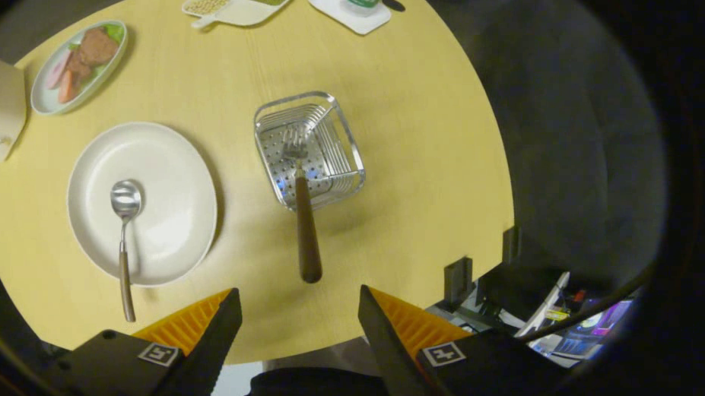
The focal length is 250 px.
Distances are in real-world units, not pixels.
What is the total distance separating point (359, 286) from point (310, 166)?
0.619 feet

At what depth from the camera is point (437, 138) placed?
36.4 centimetres

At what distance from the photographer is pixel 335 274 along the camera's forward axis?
0.303 m

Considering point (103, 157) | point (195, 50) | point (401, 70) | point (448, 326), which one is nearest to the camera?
point (448, 326)

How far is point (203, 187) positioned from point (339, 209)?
163mm

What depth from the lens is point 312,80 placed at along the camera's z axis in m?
0.300

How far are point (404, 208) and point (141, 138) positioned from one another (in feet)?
1.165

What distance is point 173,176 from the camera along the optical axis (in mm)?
229

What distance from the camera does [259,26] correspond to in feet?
0.896

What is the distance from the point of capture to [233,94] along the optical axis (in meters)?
0.262

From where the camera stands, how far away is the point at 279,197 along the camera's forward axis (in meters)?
0.246

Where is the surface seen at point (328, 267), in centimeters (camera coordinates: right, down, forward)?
(-2.8, 9.9, 29.9)

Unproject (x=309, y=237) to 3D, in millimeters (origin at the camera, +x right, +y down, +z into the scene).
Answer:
(-26, 29, 154)

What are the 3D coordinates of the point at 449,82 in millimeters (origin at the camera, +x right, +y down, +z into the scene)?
(188, -236, 386)

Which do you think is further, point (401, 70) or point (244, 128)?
point (401, 70)

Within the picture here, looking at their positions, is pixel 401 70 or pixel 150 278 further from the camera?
pixel 401 70

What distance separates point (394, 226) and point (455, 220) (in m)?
0.117

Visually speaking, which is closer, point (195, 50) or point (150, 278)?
point (150, 278)

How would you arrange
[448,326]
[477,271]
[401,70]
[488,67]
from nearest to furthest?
[448,326] → [401,70] → [477,271] → [488,67]

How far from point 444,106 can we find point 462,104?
5.2 centimetres

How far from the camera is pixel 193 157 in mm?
226

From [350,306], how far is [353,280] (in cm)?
4.5

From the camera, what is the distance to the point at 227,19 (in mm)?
244
